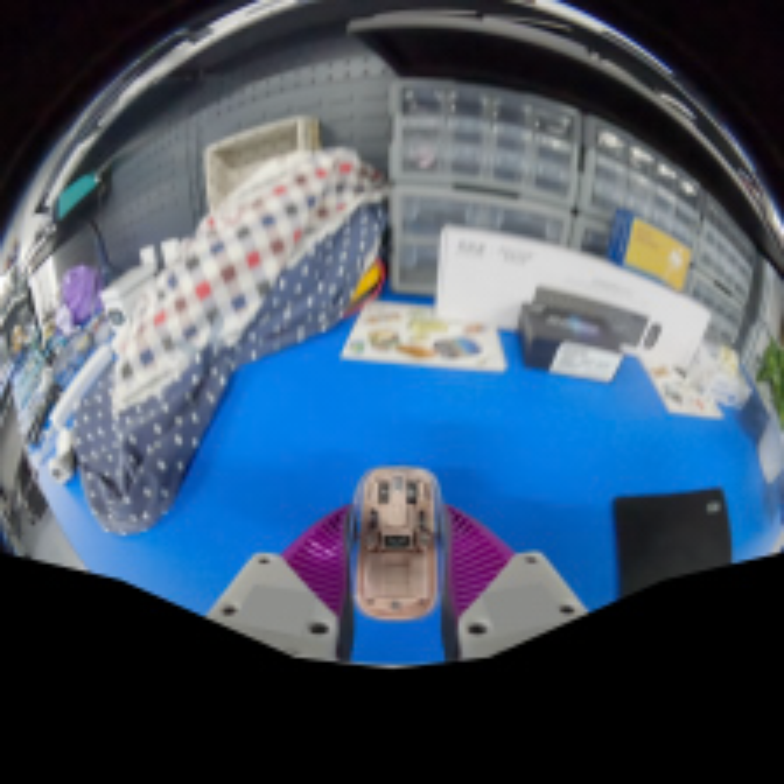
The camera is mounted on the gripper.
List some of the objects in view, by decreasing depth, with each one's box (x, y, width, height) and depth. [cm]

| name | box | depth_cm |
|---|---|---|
| sticker sheet | [343, 301, 165, 70] | 43.9 |
| white box | [438, 228, 272, 143] | 39.9 |
| white card | [550, 343, 73, 39] | 35.1 |
| checkered and polka-dot cloth | [74, 150, 311, 386] | 35.0 |
| black box | [518, 290, 130, 92] | 35.0 |
| purple object | [448, 508, 66, 108] | 10.3 |
| purple object | [284, 508, 66, 108] | 10.0 |

